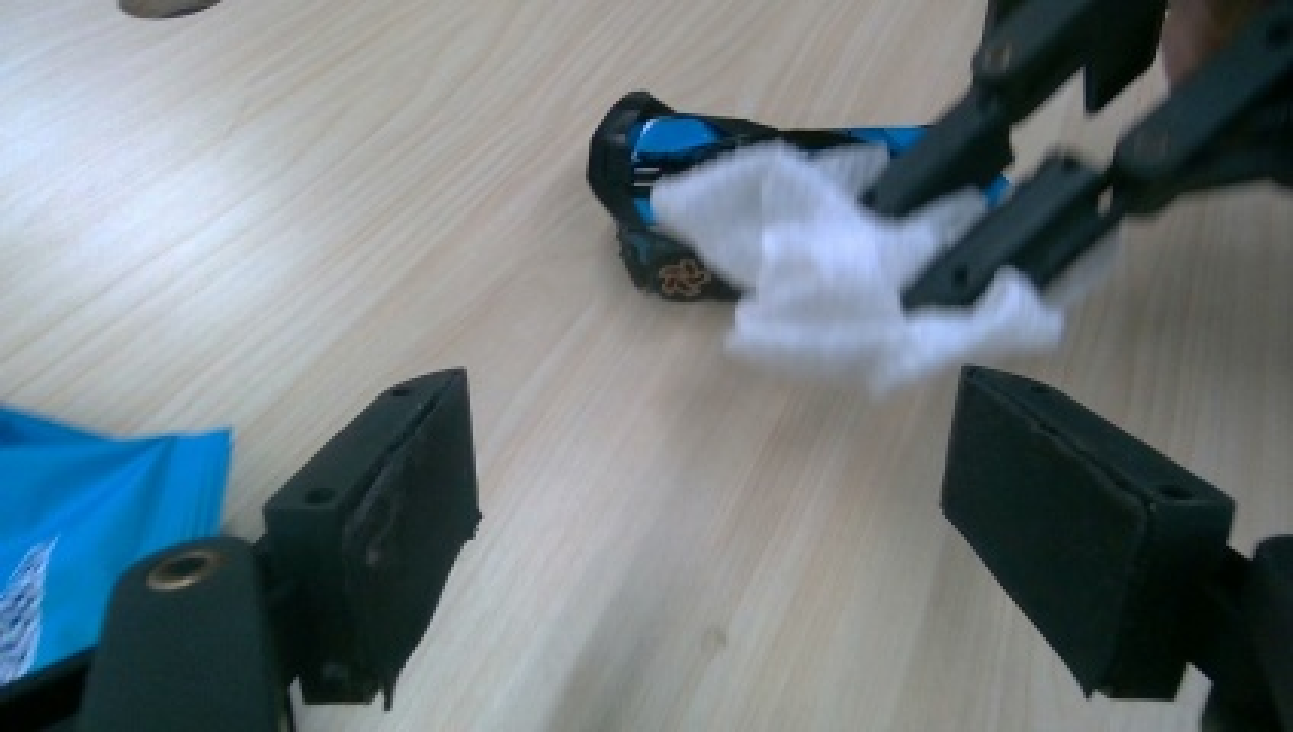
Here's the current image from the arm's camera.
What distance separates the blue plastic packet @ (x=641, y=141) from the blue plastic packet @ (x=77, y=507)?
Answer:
About 6.9 in.
